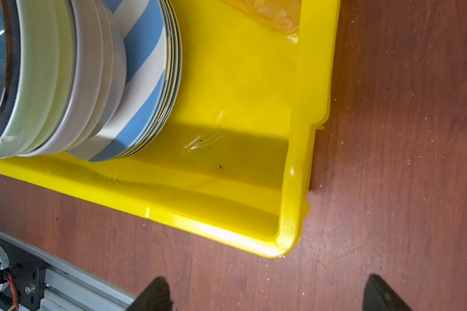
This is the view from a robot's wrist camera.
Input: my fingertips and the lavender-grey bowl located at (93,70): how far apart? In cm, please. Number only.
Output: 20.1
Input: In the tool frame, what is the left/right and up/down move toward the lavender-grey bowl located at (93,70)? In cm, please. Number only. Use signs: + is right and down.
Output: (-13.1, -3.7)
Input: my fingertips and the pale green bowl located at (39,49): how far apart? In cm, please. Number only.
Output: 19.4
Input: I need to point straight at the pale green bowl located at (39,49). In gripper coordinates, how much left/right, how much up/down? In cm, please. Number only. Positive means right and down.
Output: (-14.3, -5.7)
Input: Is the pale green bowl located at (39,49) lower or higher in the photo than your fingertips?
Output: higher
